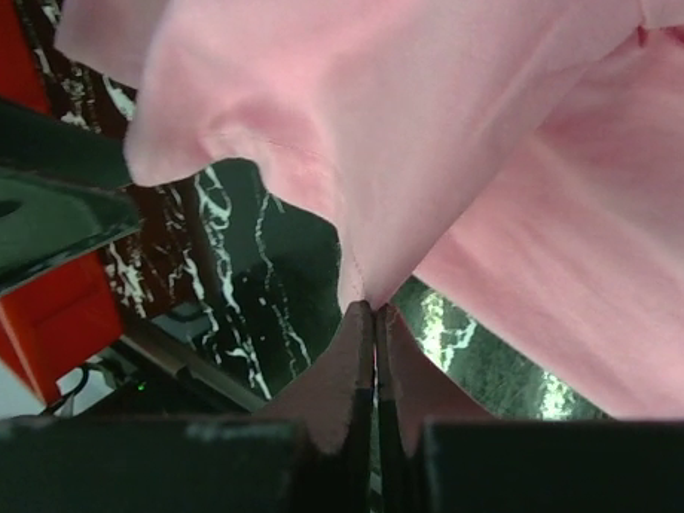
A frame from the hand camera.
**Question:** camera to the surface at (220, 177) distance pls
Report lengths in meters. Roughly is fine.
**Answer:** around 0.29 m

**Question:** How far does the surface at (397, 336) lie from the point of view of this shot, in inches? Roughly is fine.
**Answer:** around 5 in

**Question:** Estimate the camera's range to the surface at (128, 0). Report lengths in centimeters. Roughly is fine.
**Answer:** around 25 cm

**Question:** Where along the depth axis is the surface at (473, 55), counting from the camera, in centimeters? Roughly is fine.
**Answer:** around 14 cm

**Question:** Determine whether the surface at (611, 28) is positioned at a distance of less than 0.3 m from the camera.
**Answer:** yes

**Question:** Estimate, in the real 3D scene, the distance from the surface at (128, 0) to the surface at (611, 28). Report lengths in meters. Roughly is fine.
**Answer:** around 0.20 m

